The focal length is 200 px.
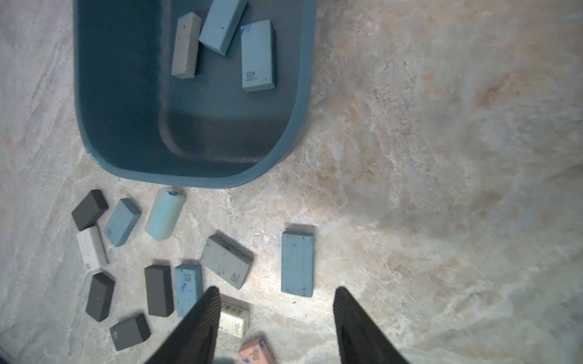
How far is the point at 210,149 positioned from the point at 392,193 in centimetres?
15.1

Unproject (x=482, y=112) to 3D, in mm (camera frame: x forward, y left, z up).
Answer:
(129, -130, 41)

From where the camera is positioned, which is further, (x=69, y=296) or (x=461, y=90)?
(x=69, y=296)

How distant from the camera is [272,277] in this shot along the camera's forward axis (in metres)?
0.176

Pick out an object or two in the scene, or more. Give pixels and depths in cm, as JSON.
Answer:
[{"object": "blue eraser", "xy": [298, 263], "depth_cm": 15.9}, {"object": "marble", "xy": [410, 188], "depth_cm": 14.3}]

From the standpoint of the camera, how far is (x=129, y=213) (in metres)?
0.210

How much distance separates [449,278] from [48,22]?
479 millimetres

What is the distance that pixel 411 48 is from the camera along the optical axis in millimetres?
139

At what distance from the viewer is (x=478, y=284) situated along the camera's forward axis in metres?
0.133

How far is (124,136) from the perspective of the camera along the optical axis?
0.165 meters

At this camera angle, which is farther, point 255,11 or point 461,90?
point 255,11

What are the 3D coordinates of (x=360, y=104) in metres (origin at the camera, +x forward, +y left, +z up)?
(0.150, -0.060, 0.053)

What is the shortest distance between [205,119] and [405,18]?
167 mm

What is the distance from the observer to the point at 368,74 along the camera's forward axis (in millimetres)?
147

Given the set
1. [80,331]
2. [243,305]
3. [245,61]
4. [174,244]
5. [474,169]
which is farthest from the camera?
[80,331]

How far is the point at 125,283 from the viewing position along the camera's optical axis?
229 mm

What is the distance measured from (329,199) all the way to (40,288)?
0.402 meters

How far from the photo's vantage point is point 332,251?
0.161 metres
